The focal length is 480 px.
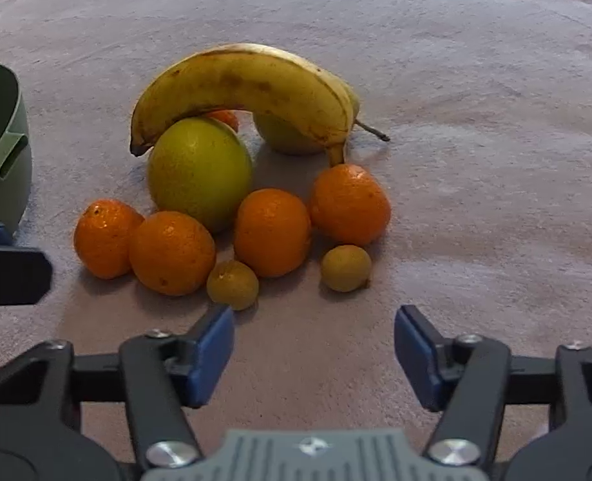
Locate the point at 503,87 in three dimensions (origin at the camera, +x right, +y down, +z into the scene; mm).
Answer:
(162, -118, 339)

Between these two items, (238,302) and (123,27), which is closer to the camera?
(238,302)

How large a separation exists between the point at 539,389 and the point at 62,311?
25.5 cm

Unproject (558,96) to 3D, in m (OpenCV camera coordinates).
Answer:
(0.207, -0.110, 0.328)

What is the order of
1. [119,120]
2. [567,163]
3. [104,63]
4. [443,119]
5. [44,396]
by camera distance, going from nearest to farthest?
[44,396] → [567,163] → [443,119] → [119,120] → [104,63]

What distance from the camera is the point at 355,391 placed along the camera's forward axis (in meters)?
0.22

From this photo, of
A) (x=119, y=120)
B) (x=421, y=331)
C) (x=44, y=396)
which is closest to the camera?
(x=44, y=396)

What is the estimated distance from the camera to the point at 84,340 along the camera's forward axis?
0.812 feet

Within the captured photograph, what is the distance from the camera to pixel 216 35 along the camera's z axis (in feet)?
1.39

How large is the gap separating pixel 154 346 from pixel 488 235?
0.716 feet

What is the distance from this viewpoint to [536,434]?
7.43 inches

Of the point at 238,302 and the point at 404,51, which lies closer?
the point at 238,302

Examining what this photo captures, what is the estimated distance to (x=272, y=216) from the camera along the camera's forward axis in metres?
0.25

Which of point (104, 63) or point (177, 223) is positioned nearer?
point (177, 223)

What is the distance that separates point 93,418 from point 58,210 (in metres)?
0.15

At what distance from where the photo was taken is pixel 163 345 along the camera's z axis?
3.83 inches

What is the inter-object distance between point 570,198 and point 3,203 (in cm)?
35.1

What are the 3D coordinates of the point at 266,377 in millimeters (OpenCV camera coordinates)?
(-15, 67, 230)

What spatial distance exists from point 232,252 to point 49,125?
0.22 metres

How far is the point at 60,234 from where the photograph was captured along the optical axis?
0.30 metres

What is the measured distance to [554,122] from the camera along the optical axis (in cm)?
31.2

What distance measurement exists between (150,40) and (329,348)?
353 mm

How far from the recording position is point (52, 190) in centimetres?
32.0
